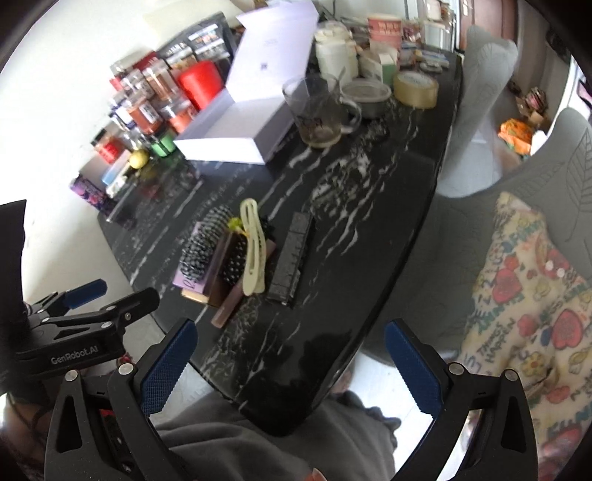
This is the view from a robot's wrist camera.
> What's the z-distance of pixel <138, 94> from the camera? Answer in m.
Around 0.353 metres.
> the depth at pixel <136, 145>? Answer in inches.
Around 20.1 inches.
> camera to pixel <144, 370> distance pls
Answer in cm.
Around 6.5 centimetres.
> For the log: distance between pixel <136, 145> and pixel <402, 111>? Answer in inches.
Around 27.7 inches.
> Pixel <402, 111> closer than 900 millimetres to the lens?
Yes.
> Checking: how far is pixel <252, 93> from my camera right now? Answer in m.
Around 0.471 metres.
